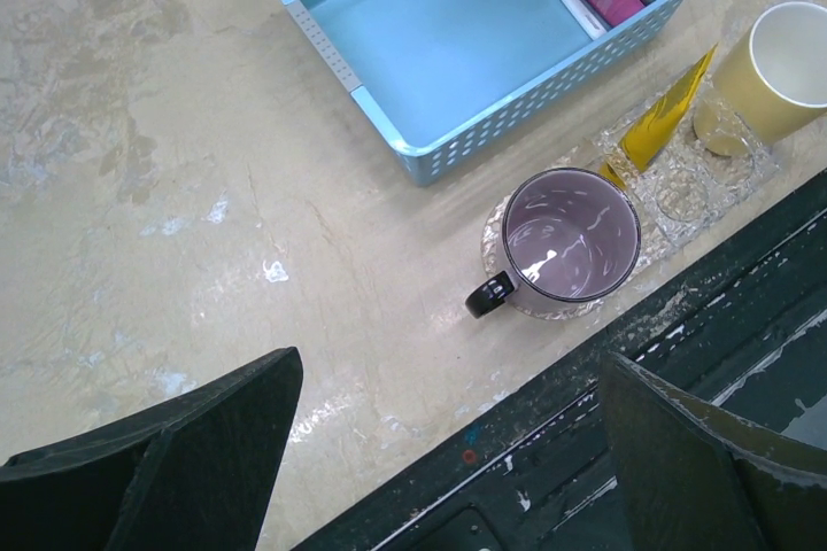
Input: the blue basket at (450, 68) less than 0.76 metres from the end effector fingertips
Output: yes
